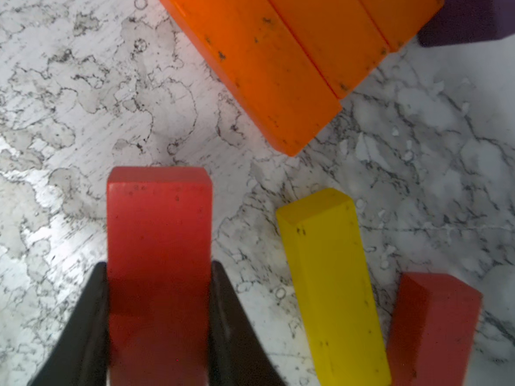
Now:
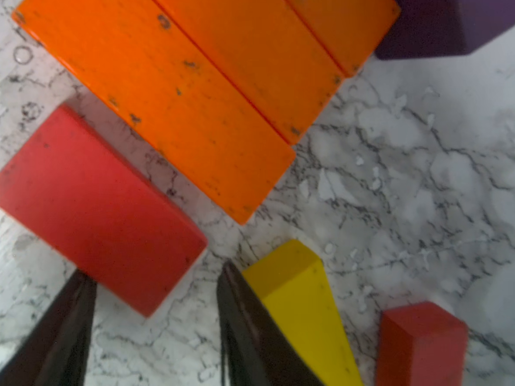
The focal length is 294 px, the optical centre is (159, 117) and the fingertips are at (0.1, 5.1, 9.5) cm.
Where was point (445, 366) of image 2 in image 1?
[456, 326]
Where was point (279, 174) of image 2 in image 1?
[326, 121]
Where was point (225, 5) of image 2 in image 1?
out of view
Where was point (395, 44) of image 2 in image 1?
[437, 33]
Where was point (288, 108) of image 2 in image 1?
[339, 67]
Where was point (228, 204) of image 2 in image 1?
[283, 136]
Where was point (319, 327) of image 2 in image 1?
[345, 258]
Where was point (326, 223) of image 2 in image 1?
[359, 181]
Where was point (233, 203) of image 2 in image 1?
[287, 136]
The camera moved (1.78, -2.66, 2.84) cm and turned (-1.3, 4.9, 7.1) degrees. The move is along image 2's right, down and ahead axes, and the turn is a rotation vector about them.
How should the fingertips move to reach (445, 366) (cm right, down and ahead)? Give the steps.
Match in image 1: (456, 326)
Lens distortion: small
Corrected for the turn = (456, 326) rotated by (1.3, -4.9, -7.1) degrees = (426, 267)
Parallax in y = 267 - 366 = -99 px
Pixels from centre = 267 - 117 = 150 px
Depth = (focal length * move down - pixels from centre * move ahead) / parallax = (294 * (-2.66) - 150 * 2.84) / (-99) = (-782.04 - 426) / (-99) = -1208.04 / (-99) = 12.2 cm
Right of the camera ~ 11.9 cm
Down from the camera ~ 9.7 cm
Offset = (right, down, depth) - fingertips = (11.9, 9.7, 12.2) - (0.1, 5.1, 9.5) = (11.8, 4.6, 2.7) cm
Would the fingertips close on that exact spot? no
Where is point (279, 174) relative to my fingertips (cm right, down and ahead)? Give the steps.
Match in image 1: (326, 121)
Lens distortion: small
Corrected for the turn = (326, 121) rotated by (1.3, -4.9, -7.1) degrees = (293, 96)
Parallax in y = 96 - 174 = -78 px
Pixels from centre = 96 - 117 = -21 px
Depth = (focal length * move down - pixels from centre * move ahead) / parallax = (294 * (-2.66) - (-21) * 2.84) / (-78) = (-782.04 - (-59.64)) / (-78) = -722.4 / (-78) = 9.3 cm
Right of the camera = (x - centre x) * depth / focal length = (279 - 159) * 9.3 / 294 = 3.8 cm
Down from the camera = (y - centre y) * depth / focal length = (174 - 117) * 9.3 / 294 = 1.8 cm
Offset = (right, down, depth) - fingertips = (3.8, 1.8, 9.3) - (0.1, 5.1, 9.5) = (3.7, -3.3, -0.2) cm
Would the fingertips close on that exact spot? no
